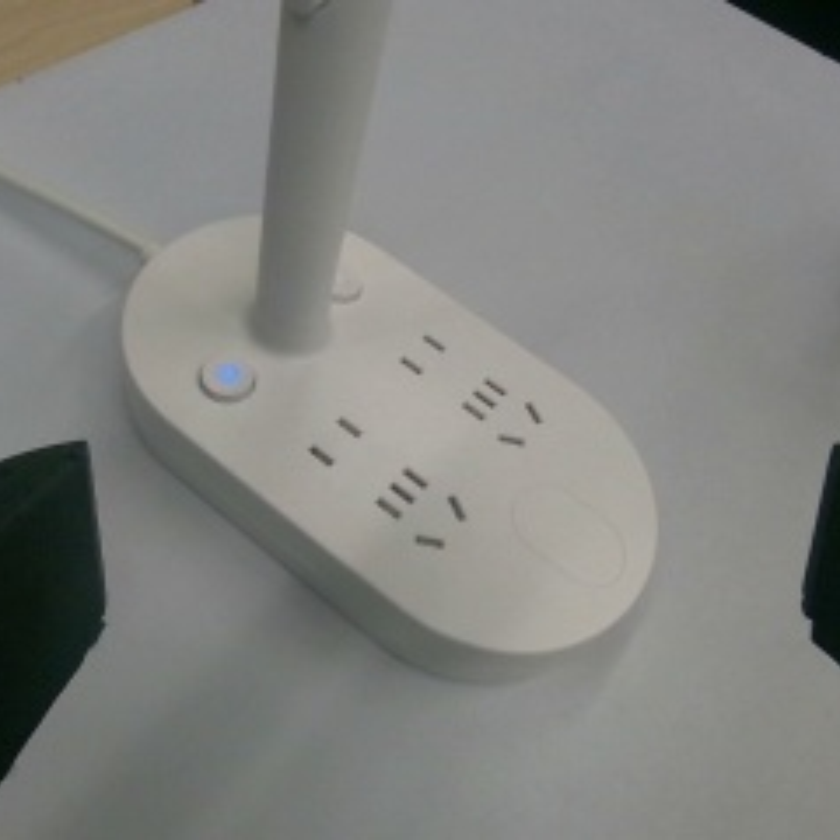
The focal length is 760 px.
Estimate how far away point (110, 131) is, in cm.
31.1
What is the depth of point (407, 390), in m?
0.231
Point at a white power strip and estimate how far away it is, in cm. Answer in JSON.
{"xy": [414, 463], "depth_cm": 21.8}
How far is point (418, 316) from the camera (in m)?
0.249
